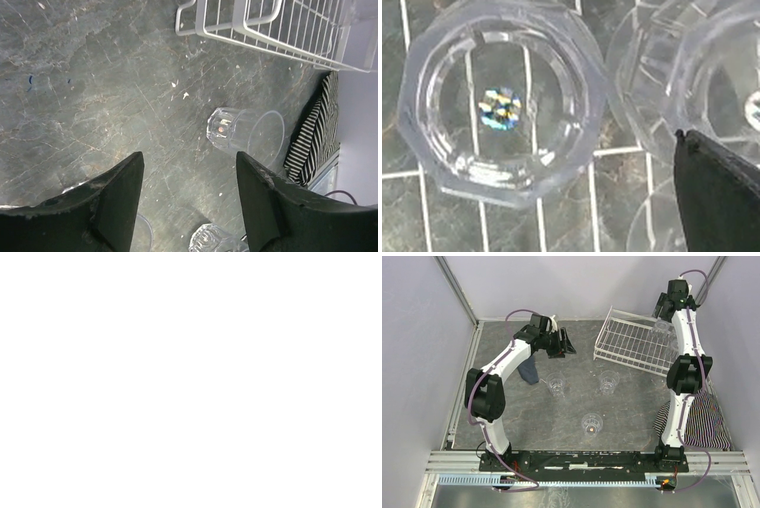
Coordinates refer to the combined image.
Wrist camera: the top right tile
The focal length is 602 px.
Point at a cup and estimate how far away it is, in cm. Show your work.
Position in the image: (497, 111)
Edges: (404, 75), (600, 114)
Apparent size = √((600 − 404)² + (114 − 75)²) = 200 px
Actual size ≈ 6.2 cm
Distance = focal length × actual size / apparent size = 602 × 6.2 / 200 = 18.7 cm
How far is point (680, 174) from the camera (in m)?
0.145
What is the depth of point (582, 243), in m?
0.328
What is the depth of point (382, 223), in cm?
32.9
